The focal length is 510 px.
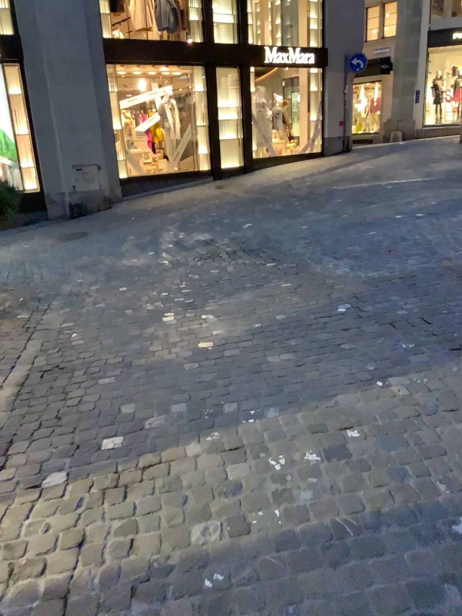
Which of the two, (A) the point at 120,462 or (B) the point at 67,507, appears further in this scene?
(A) the point at 120,462

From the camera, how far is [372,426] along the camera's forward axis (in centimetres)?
227

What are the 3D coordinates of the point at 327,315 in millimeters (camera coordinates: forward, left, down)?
(3701, -702, 101)

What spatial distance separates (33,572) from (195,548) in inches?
21.0

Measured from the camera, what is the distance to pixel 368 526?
5.57ft

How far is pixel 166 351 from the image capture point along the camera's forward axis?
343 cm

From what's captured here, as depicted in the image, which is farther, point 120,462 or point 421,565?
point 120,462

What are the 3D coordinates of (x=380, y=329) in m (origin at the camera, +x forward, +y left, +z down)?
(3.31, -0.97, 0.18)

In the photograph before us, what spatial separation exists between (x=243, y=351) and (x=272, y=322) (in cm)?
51

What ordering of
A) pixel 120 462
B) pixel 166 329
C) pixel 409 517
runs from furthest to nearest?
pixel 166 329 → pixel 120 462 → pixel 409 517

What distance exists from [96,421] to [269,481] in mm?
1057

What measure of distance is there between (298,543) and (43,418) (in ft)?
5.34

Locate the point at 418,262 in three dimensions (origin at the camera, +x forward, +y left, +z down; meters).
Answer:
(4.64, -1.71, -0.35)

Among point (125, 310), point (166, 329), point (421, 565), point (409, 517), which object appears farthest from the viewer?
point (125, 310)

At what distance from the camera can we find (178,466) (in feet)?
7.10

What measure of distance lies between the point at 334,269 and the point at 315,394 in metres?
2.40

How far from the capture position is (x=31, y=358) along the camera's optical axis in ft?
11.8

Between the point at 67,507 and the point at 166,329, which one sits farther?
the point at 166,329

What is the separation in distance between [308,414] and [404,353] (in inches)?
32.6

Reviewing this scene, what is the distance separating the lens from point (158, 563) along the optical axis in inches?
65.6

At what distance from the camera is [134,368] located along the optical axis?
322 cm

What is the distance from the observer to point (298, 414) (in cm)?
245

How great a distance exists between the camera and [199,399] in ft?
8.95
